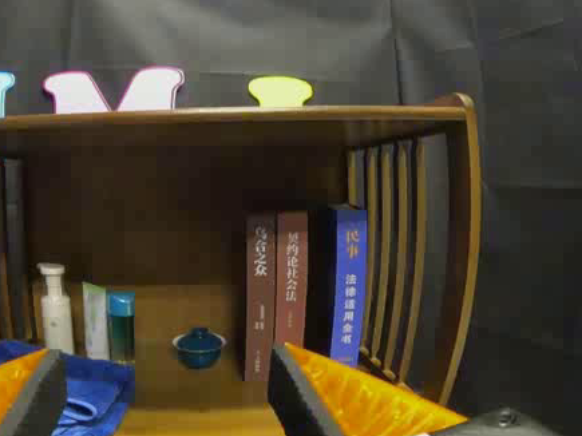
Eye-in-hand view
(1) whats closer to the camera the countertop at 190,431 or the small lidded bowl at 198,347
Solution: Looking at the countertop at 190,431 and the small lidded bowl at 198,347, what sits nearer the lens is the countertop.
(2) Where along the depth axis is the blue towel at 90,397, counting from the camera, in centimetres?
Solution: The camera sees the blue towel at 90,397 at a depth of 39.2 centimetres.
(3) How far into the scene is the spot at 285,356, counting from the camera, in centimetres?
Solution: In this image, the depth of the spot at 285,356 is roughly 14.1 centimetres.
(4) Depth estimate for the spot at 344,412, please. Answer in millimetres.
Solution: The range from the camera to the spot at 344,412 is 106 millimetres.
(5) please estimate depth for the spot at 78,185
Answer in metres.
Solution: The depth of the spot at 78,185 is 0.657 metres.
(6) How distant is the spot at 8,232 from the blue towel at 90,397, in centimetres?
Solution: The vector from the blue towel at 90,397 to the spot at 8,232 has a length of 38.0 centimetres.
